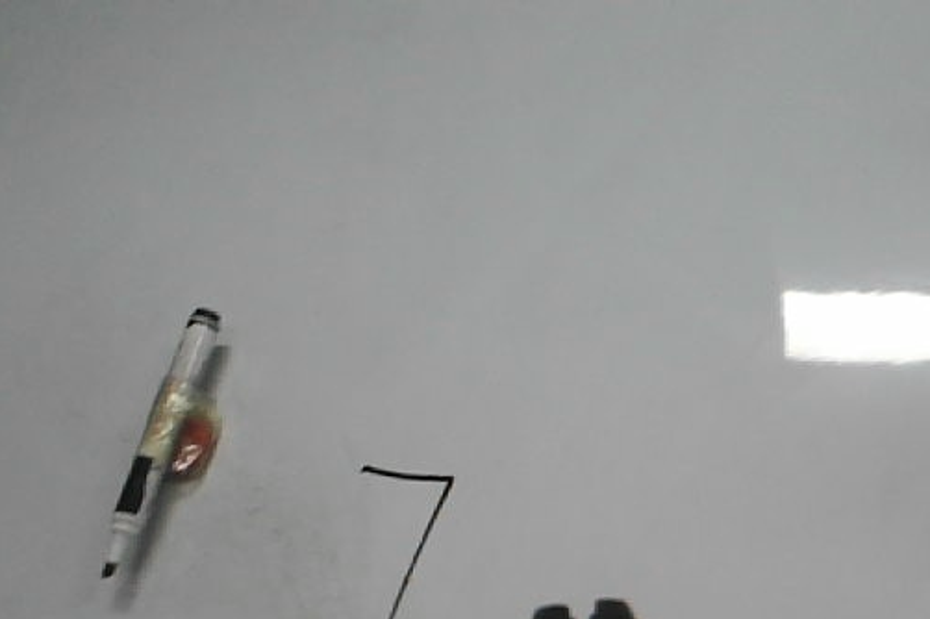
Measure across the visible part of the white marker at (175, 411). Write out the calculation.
True span ≈ 13.9 cm
Opposite edges: (109, 577), (214, 314)
Span in the image = sqrt((214 - 109)^2 + (577 - 314)^2) = 283 px
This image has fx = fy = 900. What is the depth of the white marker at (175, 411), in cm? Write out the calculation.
Distance = focal length * true span / span in the image = 900 * 13.9 / 283 = 44.2 cm
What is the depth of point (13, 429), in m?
0.516
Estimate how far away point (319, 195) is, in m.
0.504
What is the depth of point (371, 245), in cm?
47.8
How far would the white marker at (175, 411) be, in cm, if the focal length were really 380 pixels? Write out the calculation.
Distance = focal length * true span / span in the image = 380 * 13.9 / 283 = 18.7 cm
